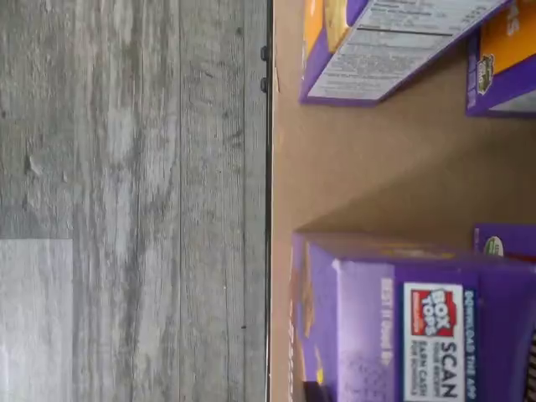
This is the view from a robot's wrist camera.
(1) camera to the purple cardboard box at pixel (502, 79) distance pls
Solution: It's 10.9 in away.
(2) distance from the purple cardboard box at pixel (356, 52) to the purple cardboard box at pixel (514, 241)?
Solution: Estimated: 5.6 in.
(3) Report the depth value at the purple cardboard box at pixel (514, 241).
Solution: About 10.8 in from the camera.
